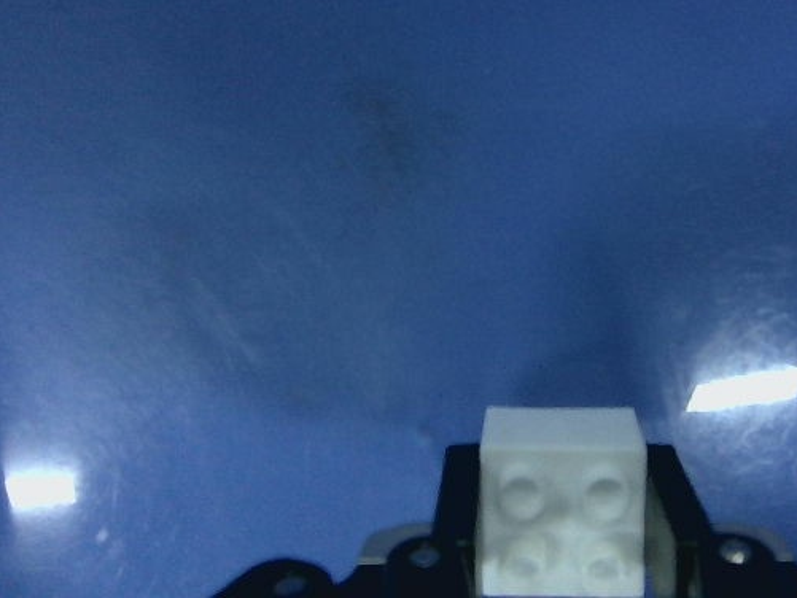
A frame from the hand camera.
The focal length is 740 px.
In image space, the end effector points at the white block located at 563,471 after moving up.
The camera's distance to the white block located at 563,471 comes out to 0.14 metres.
